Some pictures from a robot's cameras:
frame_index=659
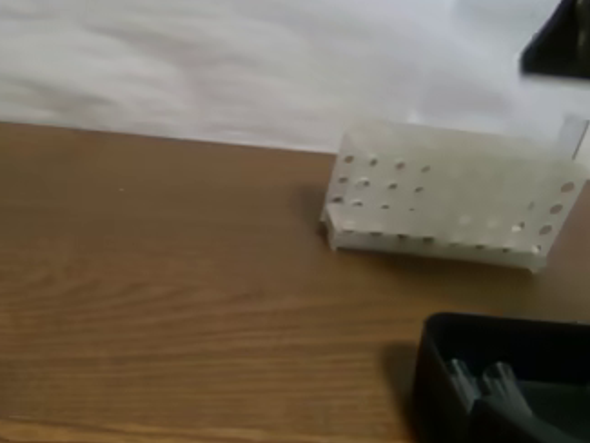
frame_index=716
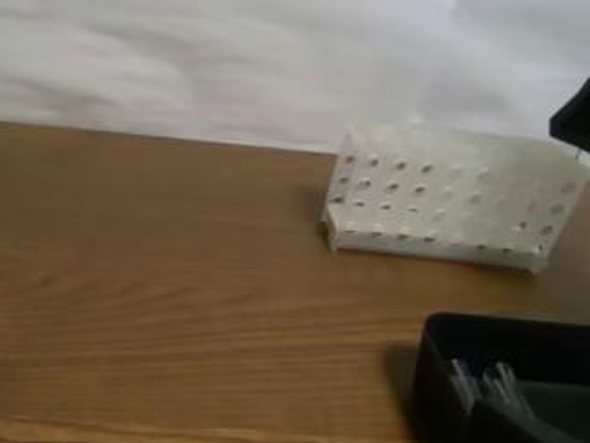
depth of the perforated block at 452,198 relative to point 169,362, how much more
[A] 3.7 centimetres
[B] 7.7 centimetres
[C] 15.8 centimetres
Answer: C
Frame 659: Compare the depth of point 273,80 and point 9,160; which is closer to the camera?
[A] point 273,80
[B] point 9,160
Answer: B
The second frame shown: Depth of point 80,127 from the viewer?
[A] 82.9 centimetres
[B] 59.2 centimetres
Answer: B
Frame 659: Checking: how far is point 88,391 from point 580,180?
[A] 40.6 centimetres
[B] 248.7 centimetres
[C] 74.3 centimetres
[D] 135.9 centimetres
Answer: A
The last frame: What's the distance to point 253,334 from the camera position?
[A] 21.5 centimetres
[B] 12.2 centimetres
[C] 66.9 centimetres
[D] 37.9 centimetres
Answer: D
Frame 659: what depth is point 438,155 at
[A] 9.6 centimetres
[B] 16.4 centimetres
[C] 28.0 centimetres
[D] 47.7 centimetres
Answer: D
